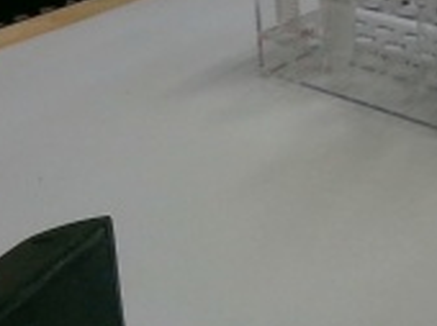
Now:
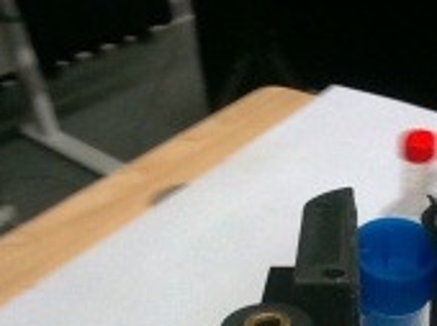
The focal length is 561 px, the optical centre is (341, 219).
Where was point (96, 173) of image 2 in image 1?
hidden
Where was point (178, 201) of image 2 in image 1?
[79, 26]
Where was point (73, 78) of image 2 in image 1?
hidden
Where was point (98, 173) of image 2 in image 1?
hidden
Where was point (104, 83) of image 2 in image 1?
hidden
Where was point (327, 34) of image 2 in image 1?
out of view
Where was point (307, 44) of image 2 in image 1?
out of view
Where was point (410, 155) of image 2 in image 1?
out of view
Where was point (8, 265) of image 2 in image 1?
out of view
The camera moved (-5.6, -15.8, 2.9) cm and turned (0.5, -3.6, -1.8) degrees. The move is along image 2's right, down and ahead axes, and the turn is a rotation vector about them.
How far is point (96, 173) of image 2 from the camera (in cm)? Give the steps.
Same point in image 1: hidden, so can't triangulate
Depth by eye ≈ 160.0 cm
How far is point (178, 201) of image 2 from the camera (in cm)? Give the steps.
Same point in image 1: (79, 26)
Lens distortion: small
Without the rotation = (79, 26) rotated by (-0.5, 3.6, 1.8) degrees = (127, 29)
Disparity in y = 29 - 201 = -172 px
Pixels from centre = 29 - 219 = -190 px
Depth = (focal length * move down - pixels from centre * move ahead) / disparity = (561 * (-15.8) - (-190) * 2.9) / (-172) = (-8863.8 - (-551)) / (-172) = -8312.8 / (-172) = 48.3 cm
